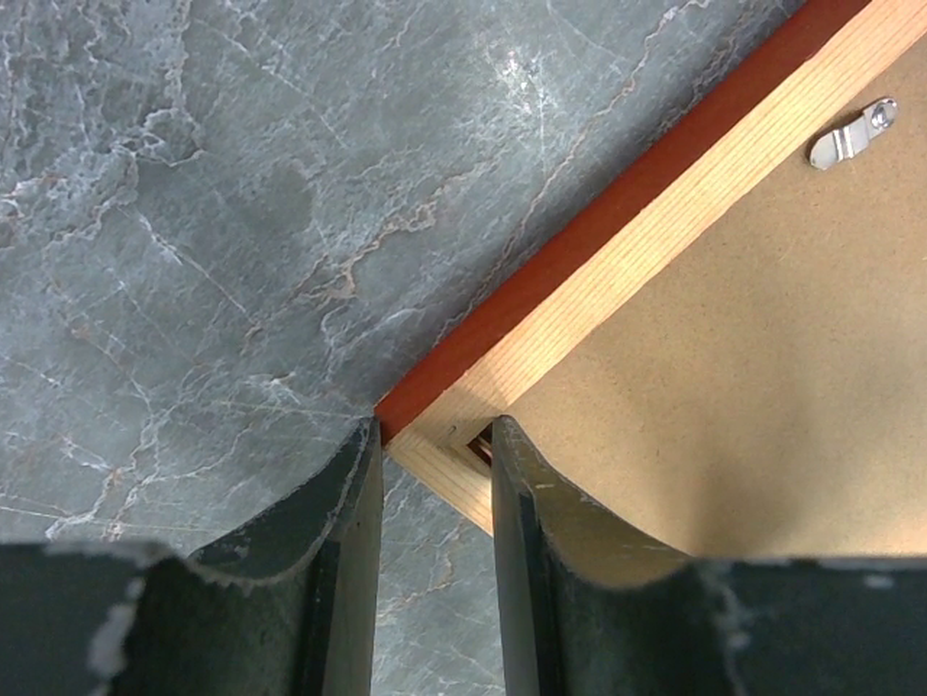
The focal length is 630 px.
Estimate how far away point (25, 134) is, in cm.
11.3
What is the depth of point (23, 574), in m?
0.033
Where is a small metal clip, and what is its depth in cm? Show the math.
Pixel: (849, 138)
Endpoints: (812, 163), (897, 108)
Size in pixels = √((897 − 812)² + (163 − 108)²) = 101 px
True size ≈ 2.4 cm
Distance = focal length × true size ÷ size in pixels = 630 × 2.4 ÷ 101 = 15.0 cm
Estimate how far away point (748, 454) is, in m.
0.180
